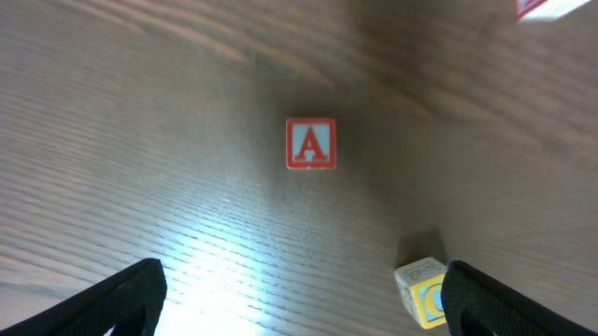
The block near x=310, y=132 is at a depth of 18 cm.
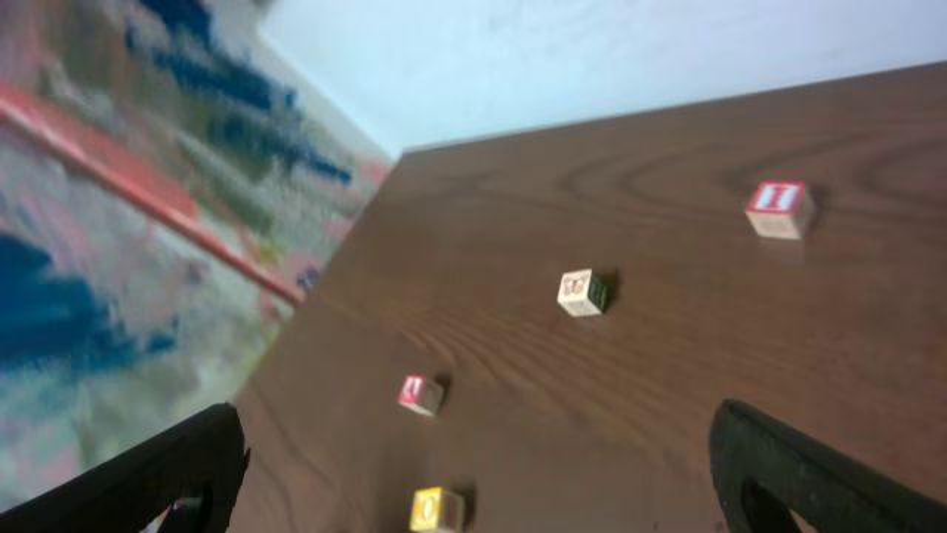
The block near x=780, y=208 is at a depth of 33 cm.
